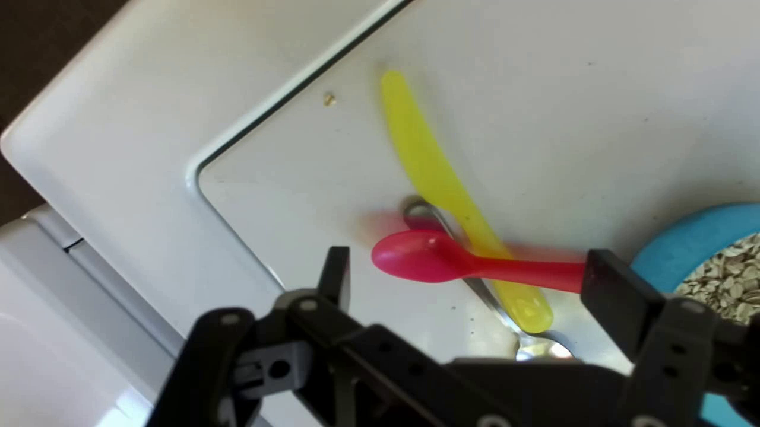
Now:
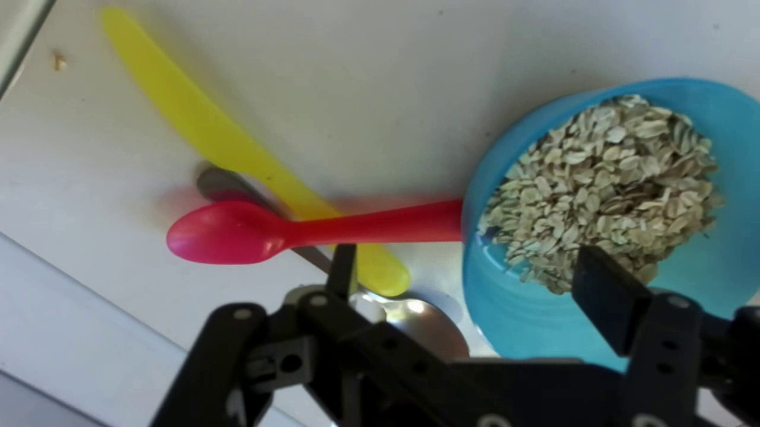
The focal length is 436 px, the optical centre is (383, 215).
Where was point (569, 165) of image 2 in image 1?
[724, 256]
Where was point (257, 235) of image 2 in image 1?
[444, 262]
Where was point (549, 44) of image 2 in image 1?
[729, 158]
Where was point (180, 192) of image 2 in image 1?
[385, 215]
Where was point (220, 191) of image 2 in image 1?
[421, 221]
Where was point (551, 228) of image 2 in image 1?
hidden
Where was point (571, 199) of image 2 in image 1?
[718, 284]
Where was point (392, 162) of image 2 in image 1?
[568, 224]
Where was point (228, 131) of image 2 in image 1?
[445, 176]
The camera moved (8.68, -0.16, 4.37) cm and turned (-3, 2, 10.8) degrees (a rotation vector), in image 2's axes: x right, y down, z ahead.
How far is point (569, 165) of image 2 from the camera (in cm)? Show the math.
Same point in image 1: (724, 256)
Lens distortion: small
Without the rotation = (724, 256) rotated by (3, -2, -10.8) degrees = (700, 171)
Shift in x = 700 - 569 = 131 px
Pixels from centre = 700 - 383 = 317 px
Depth = (focal length · move right - pixels from centre · move ahead) / shift = (436 · 8.68 - 317 · 4.37) / 131 = (3784.48 - 1385.29) / 131 = 2399.19 / 131 = 18.3 cm
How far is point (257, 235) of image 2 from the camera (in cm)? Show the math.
Same point in image 1: (444, 262)
Lens distortion: small
Without the rotation = (444, 262) rotated by (3, -2, -10.8) degrees = (434, 228)
Shift in x = 434 - 257 = 177 px
Pixels from centre = 434 - 383 = 51 px
Depth = (focal length · move right - pixels from centre · move ahead) / shift = (436 · 8.68 - 51 · 4.37) / 177 = (3784.48 - 222.87) / 177 = 3561.61 / 177 = 20.1 cm
